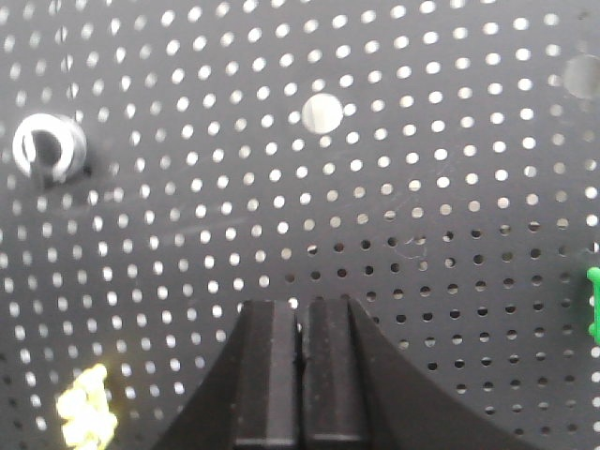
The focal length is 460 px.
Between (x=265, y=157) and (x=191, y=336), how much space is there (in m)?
0.12

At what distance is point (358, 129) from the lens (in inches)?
10.55

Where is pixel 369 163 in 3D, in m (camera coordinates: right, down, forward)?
(0.042, -0.027, 0.271)

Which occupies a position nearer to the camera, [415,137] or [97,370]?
[415,137]

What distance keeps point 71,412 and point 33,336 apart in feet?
0.20

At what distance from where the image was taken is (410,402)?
7.0cm

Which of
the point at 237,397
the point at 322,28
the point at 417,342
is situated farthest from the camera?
the point at 417,342

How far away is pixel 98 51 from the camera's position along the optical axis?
0.27m

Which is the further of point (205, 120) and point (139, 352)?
point (139, 352)

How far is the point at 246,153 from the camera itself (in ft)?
0.90

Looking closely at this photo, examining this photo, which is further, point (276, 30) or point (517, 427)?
point (517, 427)

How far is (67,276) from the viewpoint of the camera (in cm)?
28.8

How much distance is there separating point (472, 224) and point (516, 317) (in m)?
0.06

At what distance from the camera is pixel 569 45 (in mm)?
259

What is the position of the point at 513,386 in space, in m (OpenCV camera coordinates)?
(0.132, 0.110, 0.288)

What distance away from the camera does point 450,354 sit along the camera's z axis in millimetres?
285

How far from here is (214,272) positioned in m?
0.28

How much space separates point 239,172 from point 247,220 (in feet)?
0.10

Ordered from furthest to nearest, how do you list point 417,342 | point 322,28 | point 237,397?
point 417,342, point 322,28, point 237,397

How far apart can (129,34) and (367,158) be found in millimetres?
154

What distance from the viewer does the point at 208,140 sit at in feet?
0.90

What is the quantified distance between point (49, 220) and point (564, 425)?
0.34 metres

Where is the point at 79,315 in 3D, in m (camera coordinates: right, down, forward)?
(-0.137, 0.067, 0.292)
